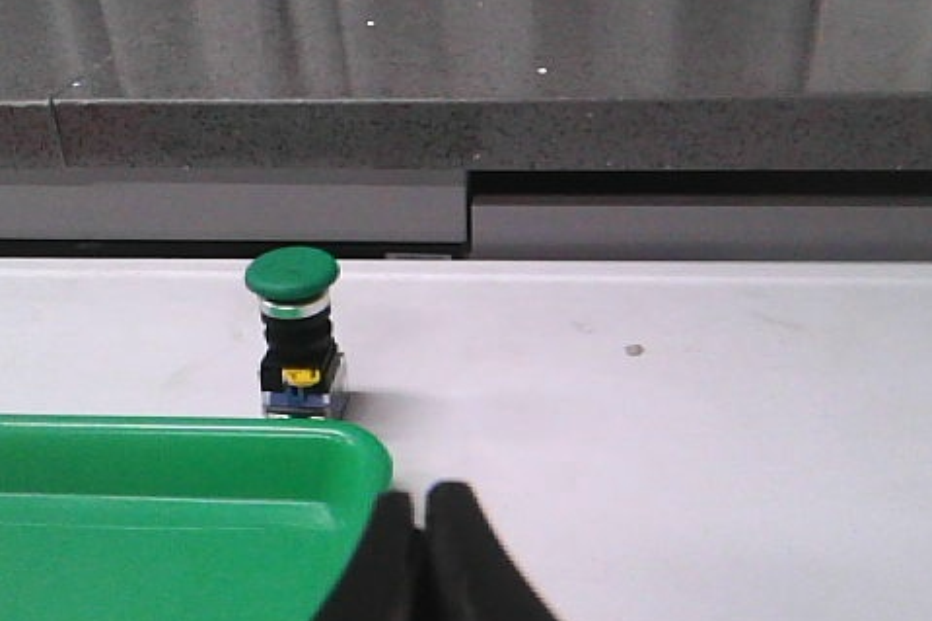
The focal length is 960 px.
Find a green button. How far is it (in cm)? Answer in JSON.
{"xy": [292, 273], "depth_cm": 38.3}
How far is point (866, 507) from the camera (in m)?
0.367
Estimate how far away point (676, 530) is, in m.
0.359
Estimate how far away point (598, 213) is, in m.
0.540
